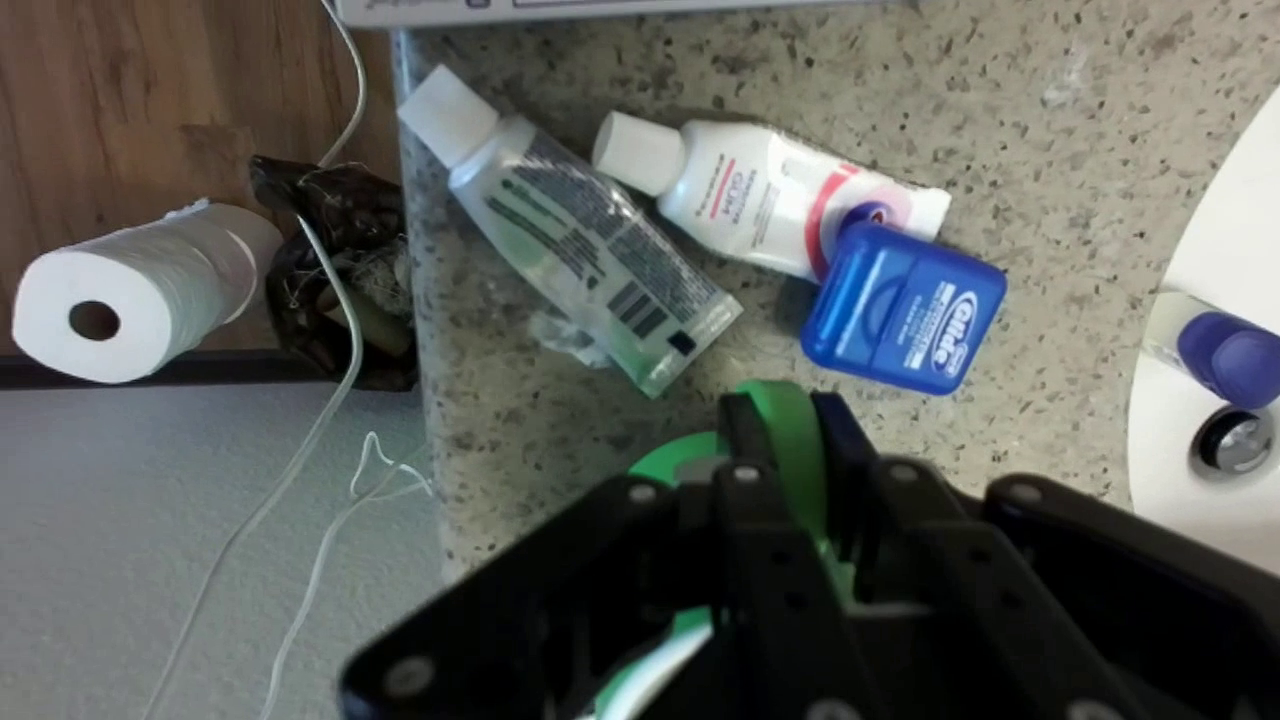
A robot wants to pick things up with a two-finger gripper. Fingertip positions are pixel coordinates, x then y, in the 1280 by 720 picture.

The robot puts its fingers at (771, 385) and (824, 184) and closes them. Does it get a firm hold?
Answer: No

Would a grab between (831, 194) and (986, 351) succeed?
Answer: Yes

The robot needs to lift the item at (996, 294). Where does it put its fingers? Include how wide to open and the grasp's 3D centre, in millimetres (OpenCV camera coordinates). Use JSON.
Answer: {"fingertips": [[846, 399], [935, 198]], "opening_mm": 62, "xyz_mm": [70, -17, 210]}

